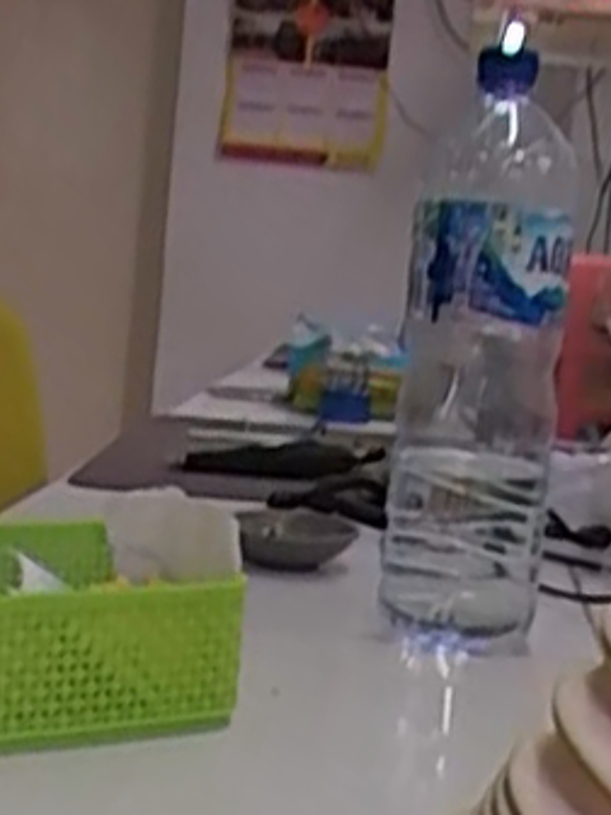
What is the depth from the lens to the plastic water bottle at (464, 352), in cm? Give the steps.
Edges: (510, 53), (452, 646)
True span across the view ≈ 31.8 cm
Span in the image = √((510 − 452)² + (646 − 53)²) = 596 px
Focal length ≈ 1520 px
Distance from the camera = focal length × true span ÷ span in the image = 1520 × 31.8 ÷ 596 = 81.1 cm
